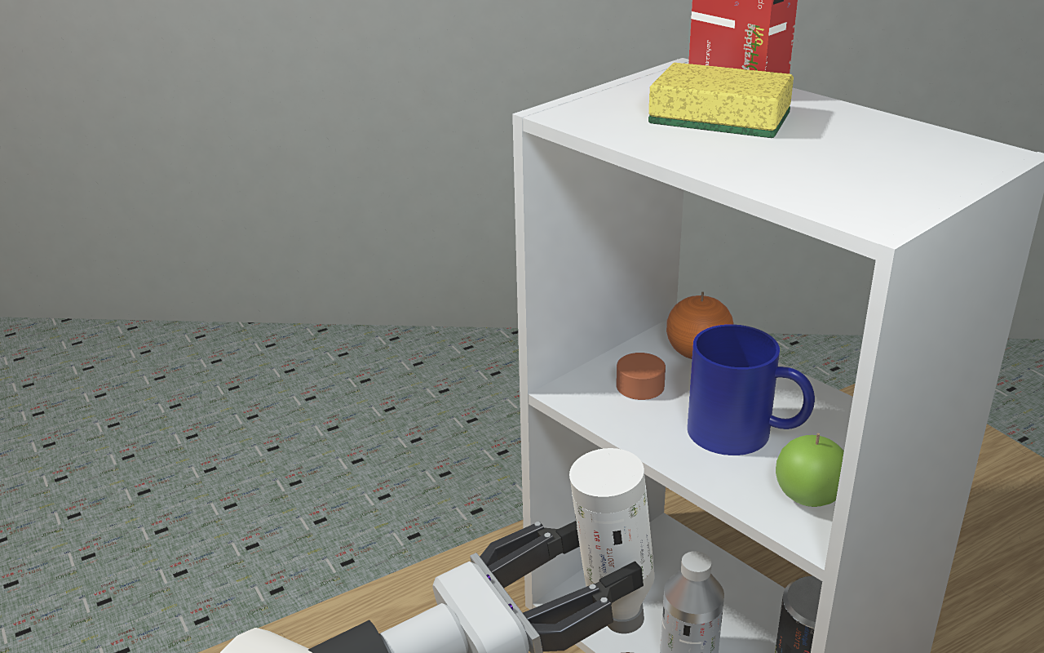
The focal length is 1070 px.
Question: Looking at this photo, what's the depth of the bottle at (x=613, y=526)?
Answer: 29.2 inches.

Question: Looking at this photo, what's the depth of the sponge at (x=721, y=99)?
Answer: 34.5 inches.

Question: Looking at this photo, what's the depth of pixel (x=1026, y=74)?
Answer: 114.2 inches.

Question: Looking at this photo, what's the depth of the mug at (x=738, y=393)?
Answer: 37.4 inches.

